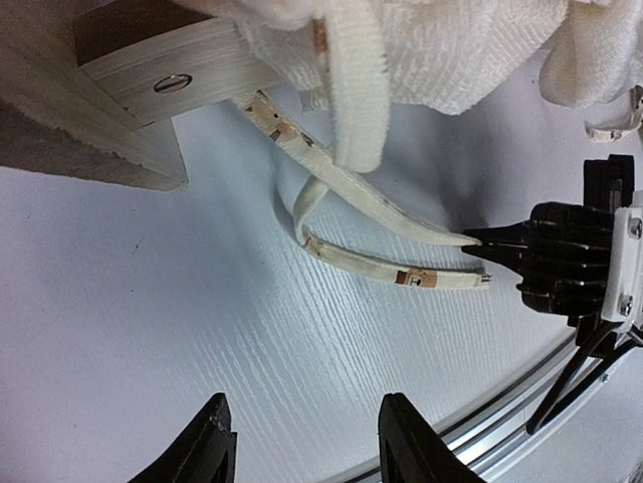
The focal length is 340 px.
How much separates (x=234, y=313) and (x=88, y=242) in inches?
3.63

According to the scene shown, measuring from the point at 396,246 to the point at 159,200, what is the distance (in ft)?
0.448

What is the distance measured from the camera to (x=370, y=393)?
20.5 centimetres

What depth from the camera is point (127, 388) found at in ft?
0.567

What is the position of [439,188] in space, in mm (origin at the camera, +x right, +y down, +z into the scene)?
(79, -29, 201)

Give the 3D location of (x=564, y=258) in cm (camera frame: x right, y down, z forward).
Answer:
(7.1, 0.6, 7.8)

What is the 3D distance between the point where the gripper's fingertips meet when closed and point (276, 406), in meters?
0.114

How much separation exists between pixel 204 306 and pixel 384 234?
110 mm

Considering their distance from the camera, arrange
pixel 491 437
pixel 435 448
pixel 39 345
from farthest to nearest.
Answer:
1. pixel 491 437
2. pixel 39 345
3. pixel 435 448

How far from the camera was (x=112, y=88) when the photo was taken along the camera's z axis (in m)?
0.065

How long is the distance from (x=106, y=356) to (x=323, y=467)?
0.162 meters

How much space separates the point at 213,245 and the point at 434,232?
0.122 meters

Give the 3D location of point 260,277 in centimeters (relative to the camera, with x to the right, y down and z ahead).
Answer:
(-2.8, 2.2, 18.4)

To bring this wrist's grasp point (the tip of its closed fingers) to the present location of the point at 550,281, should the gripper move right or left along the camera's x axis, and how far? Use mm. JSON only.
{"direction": "right", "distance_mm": 69}

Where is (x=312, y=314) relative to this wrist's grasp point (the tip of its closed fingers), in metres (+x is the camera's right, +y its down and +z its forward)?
(0.001, -0.008, 0.099)

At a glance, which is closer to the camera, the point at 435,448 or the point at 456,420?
the point at 435,448

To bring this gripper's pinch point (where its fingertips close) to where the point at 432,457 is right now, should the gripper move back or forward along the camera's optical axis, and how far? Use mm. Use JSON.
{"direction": "back", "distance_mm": 33}

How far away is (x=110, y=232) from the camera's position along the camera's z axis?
164 mm

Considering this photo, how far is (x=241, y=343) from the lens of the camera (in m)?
0.185

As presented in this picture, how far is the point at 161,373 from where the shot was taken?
177 mm

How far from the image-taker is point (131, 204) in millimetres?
166

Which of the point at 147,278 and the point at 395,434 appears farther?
the point at 147,278

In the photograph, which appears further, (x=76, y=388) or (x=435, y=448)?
(x=76, y=388)

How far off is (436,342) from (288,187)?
0.140 m

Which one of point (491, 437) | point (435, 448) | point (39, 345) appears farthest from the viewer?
point (491, 437)

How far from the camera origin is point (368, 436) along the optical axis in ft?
0.685

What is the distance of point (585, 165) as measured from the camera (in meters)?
0.128
